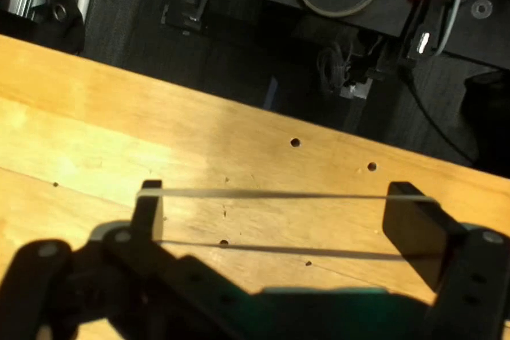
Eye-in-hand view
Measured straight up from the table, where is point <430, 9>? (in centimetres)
2.5
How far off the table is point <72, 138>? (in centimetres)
0.0
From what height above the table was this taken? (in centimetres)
45.0
